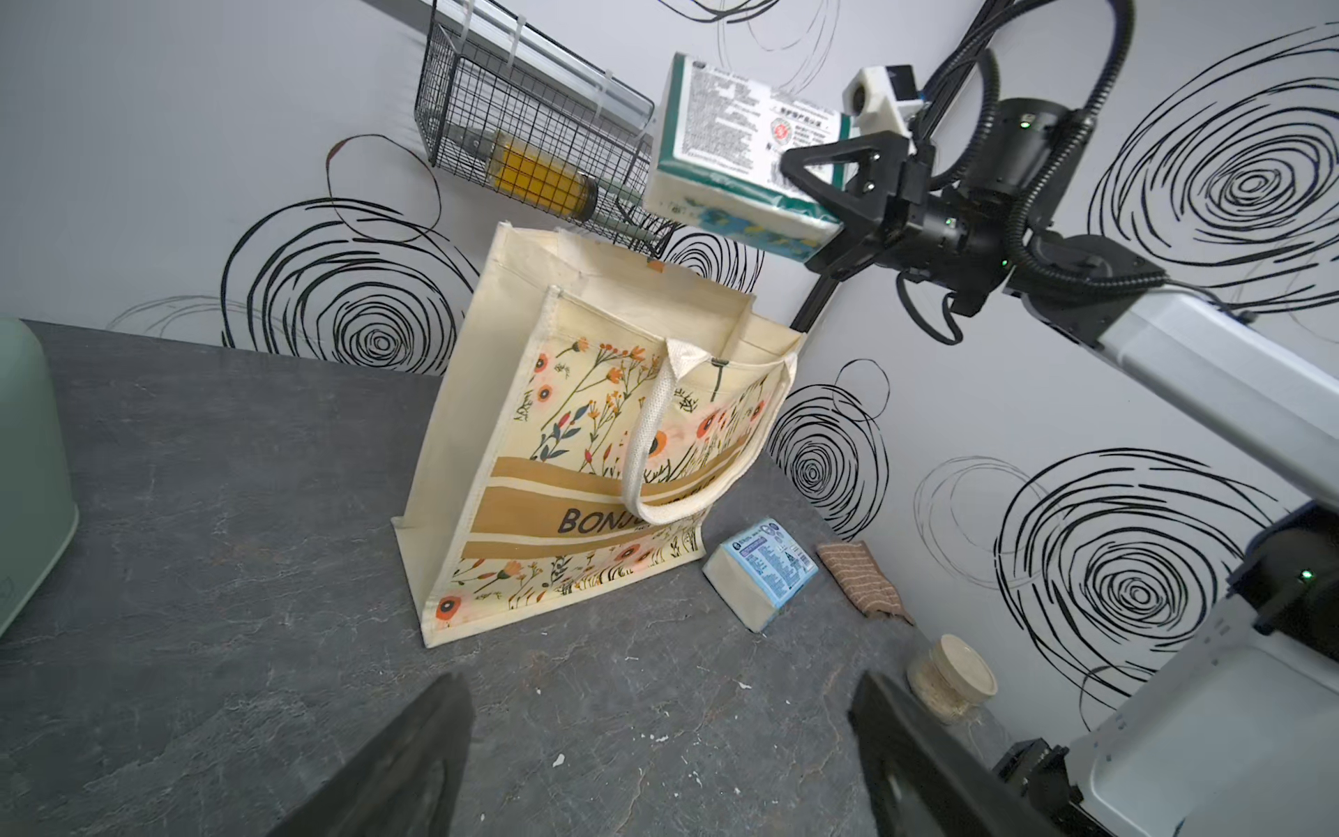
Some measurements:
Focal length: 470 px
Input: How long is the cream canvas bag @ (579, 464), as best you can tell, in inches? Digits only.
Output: 14.7
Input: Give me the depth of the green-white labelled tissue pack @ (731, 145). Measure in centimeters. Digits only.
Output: 32.2
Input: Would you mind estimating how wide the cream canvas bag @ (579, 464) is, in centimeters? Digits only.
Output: 25.7
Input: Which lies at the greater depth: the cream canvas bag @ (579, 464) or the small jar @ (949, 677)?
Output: small jar
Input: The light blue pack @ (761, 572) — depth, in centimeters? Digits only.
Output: 57.6
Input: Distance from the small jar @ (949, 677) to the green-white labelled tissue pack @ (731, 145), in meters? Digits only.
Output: 0.633
